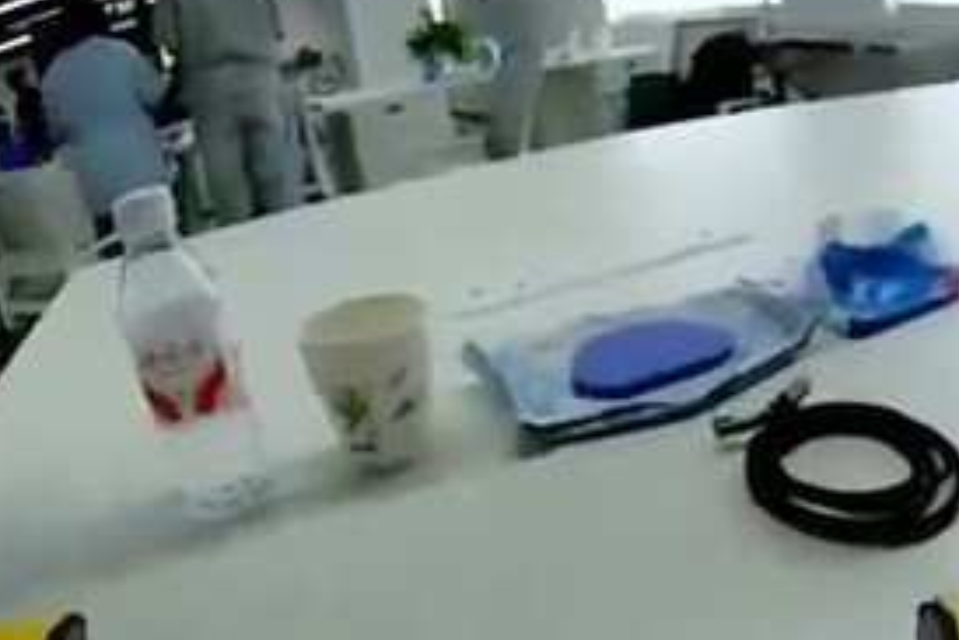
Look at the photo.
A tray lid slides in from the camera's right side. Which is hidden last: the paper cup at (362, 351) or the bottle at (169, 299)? the bottle
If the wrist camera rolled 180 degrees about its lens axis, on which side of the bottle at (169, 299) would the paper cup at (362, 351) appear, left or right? left
